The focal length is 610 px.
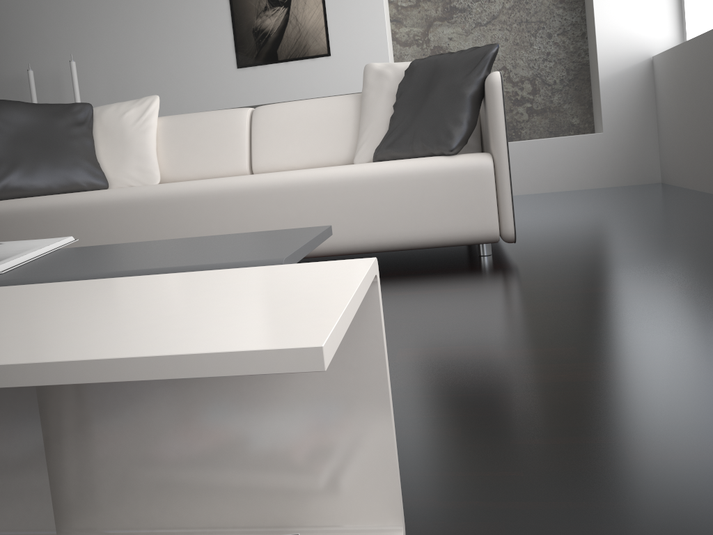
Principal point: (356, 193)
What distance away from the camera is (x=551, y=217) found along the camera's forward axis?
3091 mm

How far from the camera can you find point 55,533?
668 mm

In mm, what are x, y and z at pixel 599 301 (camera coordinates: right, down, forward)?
(599, 266, 1509)

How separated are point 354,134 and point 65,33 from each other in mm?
3382

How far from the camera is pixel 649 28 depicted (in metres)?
4.20

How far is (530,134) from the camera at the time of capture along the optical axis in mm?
4662

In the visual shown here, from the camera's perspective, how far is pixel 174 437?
69cm

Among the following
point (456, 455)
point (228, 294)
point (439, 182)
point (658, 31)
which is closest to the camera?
point (228, 294)

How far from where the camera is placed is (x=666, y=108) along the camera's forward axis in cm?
402

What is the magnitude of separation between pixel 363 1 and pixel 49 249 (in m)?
3.87

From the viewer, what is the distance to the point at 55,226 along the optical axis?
93.6 inches

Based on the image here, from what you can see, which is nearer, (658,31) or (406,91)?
(406,91)

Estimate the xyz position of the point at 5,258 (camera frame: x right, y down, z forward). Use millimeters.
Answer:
(-518, 95, 905)

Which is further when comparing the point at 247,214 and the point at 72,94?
the point at 72,94

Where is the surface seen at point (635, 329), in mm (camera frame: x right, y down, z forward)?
(583, 283, 1282)

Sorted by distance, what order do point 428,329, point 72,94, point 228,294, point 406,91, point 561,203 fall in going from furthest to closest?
1. point 72,94
2. point 561,203
3. point 406,91
4. point 428,329
5. point 228,294

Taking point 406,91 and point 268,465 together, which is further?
point 406,91

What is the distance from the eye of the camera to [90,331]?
45cm

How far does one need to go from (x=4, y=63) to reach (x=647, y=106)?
504cm

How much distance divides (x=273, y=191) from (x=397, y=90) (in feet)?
2.48

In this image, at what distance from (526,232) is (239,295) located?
2.35 metres

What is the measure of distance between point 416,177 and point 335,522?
5.18 feet

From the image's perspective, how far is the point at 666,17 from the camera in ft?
13.7
